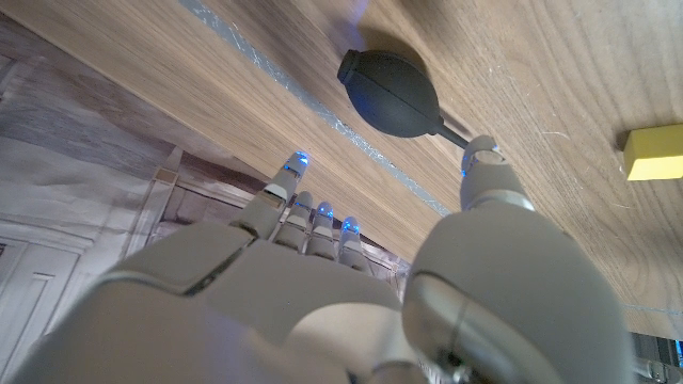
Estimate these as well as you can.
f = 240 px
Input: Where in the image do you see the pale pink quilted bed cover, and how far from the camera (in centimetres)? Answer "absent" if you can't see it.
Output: absent
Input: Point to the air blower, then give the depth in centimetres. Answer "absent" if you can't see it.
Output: [397, 92], 17 cm
